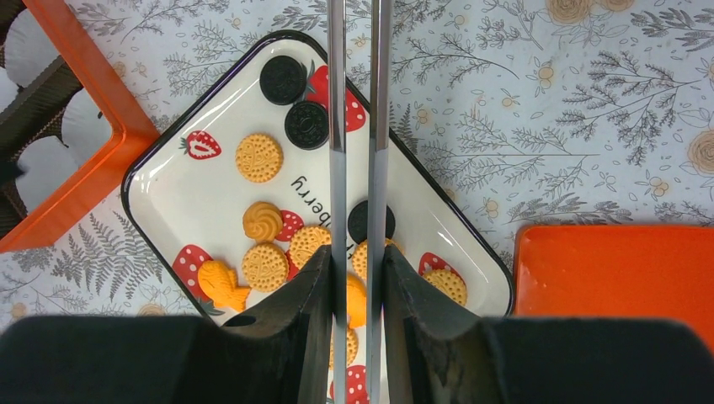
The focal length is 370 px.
To place the round golden cookie seen at <258, 151> at the orange box seen at <98, 177>, the robot would have to move it horizontally to the left in the image.
If the robot picked up the orange swirl cookie seen at <261, 216>, it would carry it to the orange box seen at <98, 177> by moving it to the left in the frame.
Considering only the image's vertical axis, the way the round golden cookie seen at <258, 151> lies from the orange swirl cookie seen at <261, 216> is up.
Horizontal centring requires the strawberry tray seen at <189, 195> to move toward the right.
